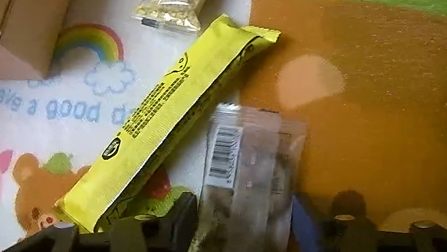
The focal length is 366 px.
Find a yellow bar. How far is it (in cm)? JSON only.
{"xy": [169, 121], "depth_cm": 16.5}
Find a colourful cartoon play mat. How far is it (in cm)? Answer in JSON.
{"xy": [376, 57], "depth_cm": 18.5}
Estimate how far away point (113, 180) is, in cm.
15.8
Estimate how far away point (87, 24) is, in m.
0.20
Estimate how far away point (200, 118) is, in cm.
17.8
